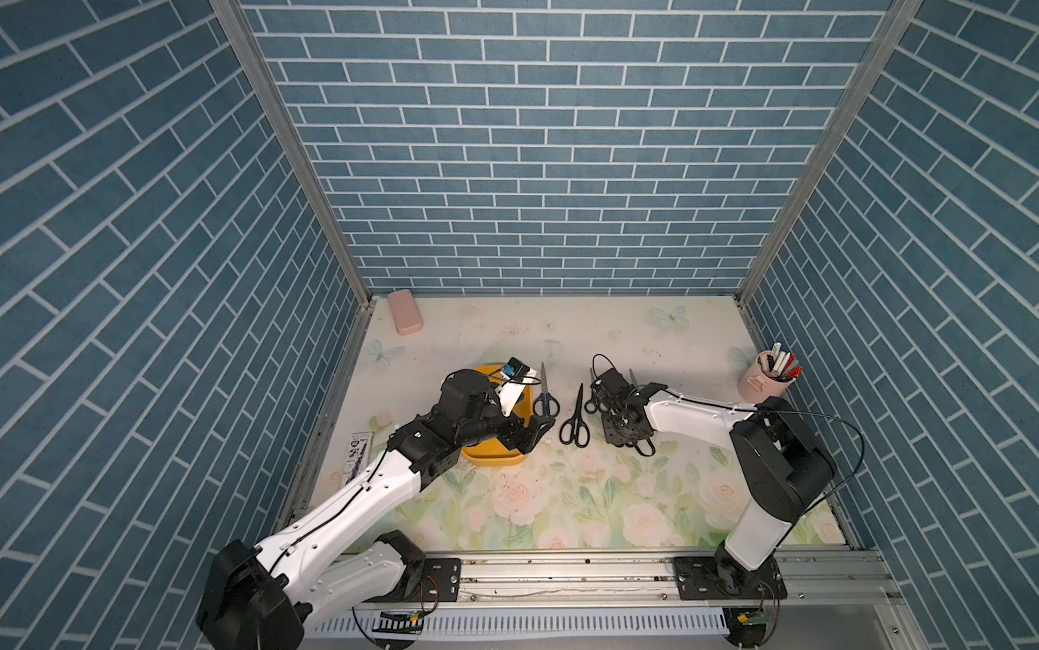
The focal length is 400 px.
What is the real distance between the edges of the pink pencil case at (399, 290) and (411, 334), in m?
0.171
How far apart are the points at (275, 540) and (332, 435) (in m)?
0.560
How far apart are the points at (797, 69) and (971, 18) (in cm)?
24.0
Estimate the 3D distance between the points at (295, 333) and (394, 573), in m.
0.590
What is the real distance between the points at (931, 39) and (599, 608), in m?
1.151
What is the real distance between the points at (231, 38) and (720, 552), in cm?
125.6
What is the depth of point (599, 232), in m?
1.091
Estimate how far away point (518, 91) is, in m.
0.823
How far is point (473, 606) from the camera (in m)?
0.731
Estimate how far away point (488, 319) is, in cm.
117.9
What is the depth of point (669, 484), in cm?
87.5
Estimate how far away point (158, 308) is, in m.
0.584
